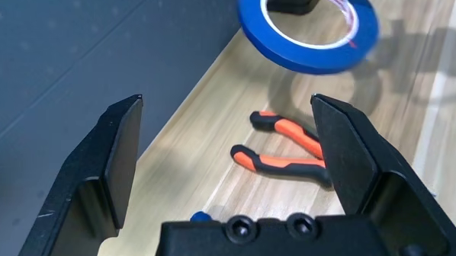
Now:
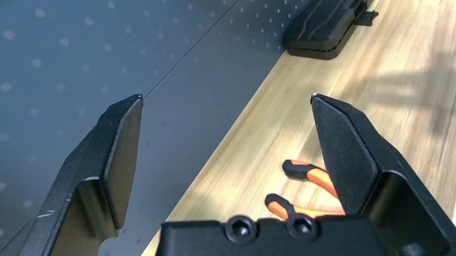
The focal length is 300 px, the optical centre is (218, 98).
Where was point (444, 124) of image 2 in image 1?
[409, 81]
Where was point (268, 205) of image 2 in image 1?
[233, 155]
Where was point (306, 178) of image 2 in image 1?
[274, 130]
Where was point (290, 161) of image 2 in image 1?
[257, 112]
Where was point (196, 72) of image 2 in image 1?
[162, 16]
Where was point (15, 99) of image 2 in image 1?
out of view
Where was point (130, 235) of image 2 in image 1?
hidden
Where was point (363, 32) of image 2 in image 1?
out of view
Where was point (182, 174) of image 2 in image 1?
[146, 125]
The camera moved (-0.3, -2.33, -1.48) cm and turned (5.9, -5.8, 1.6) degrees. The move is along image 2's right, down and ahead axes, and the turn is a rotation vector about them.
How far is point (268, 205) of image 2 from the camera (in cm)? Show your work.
Match in image 1: (233, 155)
Lens distortion: small
With the camera's turn undone = (233, 155) rotated by (-5.9, 5.8, -1.6) degrees = (267, 188)
Parallax in y = 188 - 205 = -17 px
Pixels from centre = 188 - 98 = 90 px
Depth = (focal length · move down - pixels from centre · move ahead) / parallax = (300 · (-2.33) - 90 · (-1.48)) / (-17) = (-699 - (-133.2)) / (-17) = -565.8 / (-17) = 33.3 cm
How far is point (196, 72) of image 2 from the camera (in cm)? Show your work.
Match in image 1: (162, 16)
Lens distortion: small
With the camera's turn undone = (162, 16) rotated by (-5.9, 5.8, -1.6) degrees = (192, 50)
Parallax in y = 50 - 72 = -22 px
Pixels from centre = 50 - 98 = -48 px
Depth = (focal length · move down - pixels from centre · move ahead) / parallax = (300 · (-2.33) - (-48) · (-1.48)) / (-22) = (-699 - 71.04) / (-22) = -770.04 / (-22) = 35.0 cm
